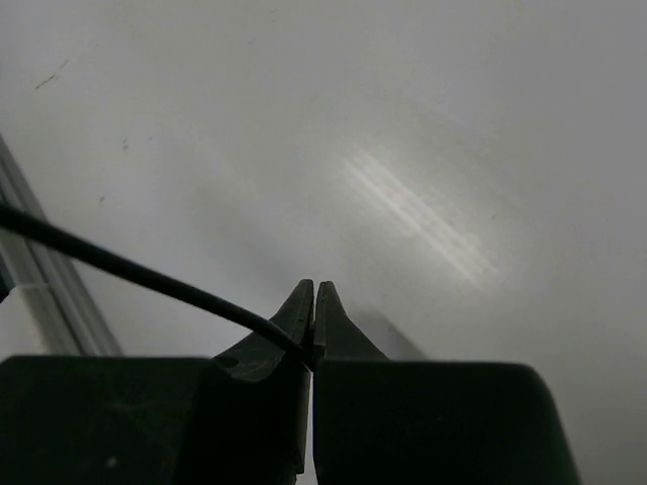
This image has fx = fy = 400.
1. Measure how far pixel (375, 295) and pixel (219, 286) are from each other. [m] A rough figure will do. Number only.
0.09
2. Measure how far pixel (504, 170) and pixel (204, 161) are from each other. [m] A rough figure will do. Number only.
0.17
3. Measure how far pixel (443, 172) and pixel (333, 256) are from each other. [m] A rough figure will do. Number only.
0.06
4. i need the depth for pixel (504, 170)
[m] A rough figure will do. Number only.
0.17
